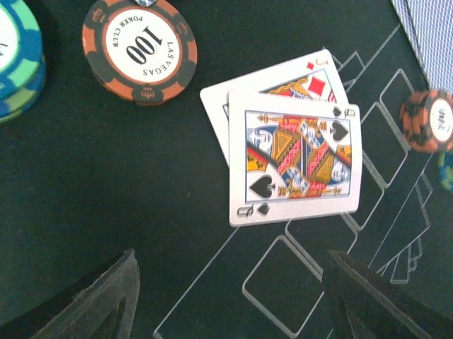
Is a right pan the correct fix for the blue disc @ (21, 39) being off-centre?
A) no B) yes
A
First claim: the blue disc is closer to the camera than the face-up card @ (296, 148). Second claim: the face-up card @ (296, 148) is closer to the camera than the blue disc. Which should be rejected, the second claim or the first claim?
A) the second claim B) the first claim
A
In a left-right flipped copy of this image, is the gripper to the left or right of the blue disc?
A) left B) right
A
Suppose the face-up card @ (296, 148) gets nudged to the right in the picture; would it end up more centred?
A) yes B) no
B
